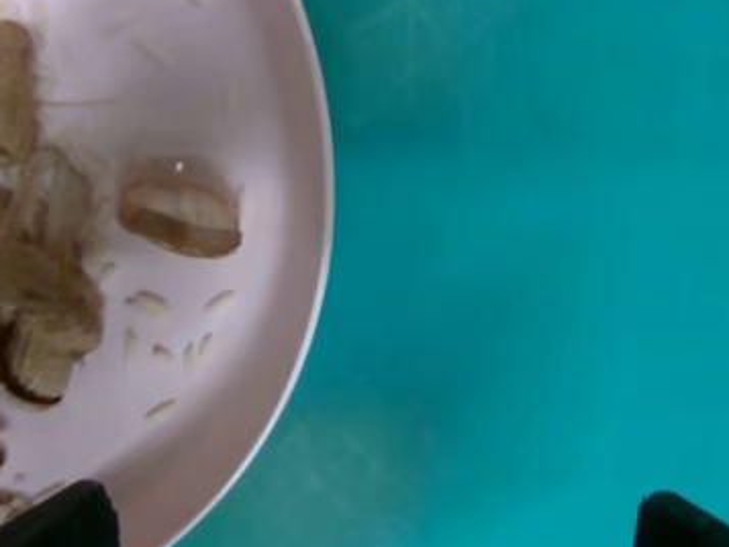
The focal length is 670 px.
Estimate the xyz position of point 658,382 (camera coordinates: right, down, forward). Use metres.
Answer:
(0.073, 0.027, 0.162)

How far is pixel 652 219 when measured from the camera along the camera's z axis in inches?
5.91

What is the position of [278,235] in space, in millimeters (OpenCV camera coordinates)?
(-17, -7, 132)

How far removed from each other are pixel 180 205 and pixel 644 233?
10.2cm

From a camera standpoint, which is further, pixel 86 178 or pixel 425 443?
pixel 425 443

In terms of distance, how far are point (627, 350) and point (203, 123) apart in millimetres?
110

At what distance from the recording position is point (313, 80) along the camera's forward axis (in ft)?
0.388

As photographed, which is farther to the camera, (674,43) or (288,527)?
(288,527)

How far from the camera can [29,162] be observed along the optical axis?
4.76 inches

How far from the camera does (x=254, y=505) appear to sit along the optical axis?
15.8 centimetres

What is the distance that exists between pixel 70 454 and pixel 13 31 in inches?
3.33

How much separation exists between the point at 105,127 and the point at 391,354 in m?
0.076

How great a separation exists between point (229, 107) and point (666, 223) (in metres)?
0.100

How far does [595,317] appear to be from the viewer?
0.510 ft

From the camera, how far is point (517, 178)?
14.4 cm

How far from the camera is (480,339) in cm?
15.4

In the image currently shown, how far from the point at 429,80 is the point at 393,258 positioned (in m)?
0.038

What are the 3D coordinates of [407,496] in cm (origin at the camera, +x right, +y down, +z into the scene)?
(1.1, 5.5, 16.3)

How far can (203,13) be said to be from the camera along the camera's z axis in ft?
0.398

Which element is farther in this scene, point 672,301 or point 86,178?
point 672,301

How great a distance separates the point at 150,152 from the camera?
12.7 centimetres
